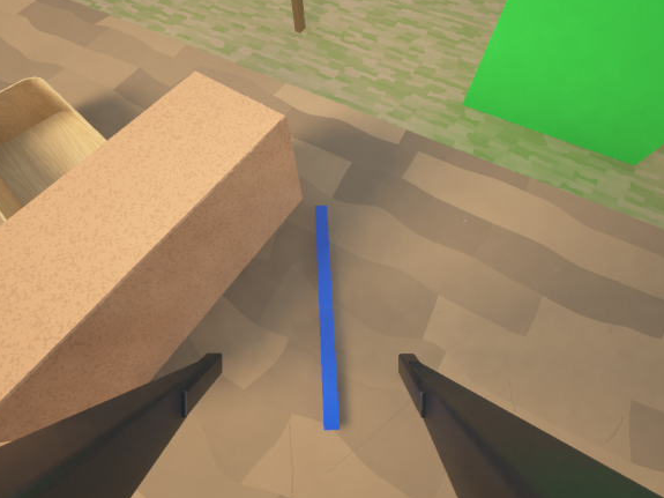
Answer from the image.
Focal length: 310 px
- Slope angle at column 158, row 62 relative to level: 0 degrees
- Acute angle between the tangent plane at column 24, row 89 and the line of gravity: 0 degrees
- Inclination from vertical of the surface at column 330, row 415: 90 degrees
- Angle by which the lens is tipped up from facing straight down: 24 degrees
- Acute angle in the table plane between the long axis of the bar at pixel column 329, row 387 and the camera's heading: 0 degrees
